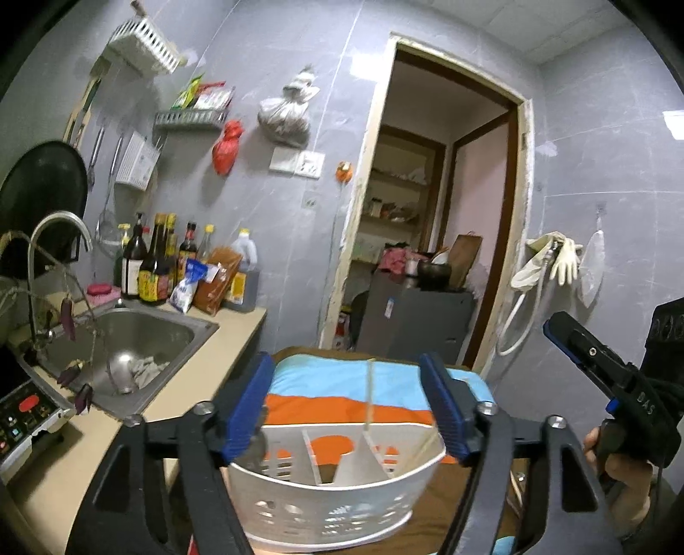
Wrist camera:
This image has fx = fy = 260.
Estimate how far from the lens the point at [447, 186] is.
2002 millimeters.
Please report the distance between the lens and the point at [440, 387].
92 millimeters.
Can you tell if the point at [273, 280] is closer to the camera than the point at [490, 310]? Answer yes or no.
Yes.
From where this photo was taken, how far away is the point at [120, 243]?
593 millimeters.
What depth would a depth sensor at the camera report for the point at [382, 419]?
407 millimeters.
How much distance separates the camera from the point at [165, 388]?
333 millimeters.
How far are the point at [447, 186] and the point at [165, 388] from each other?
2289 millimeters.
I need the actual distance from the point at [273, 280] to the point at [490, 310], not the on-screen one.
925 millimeters.
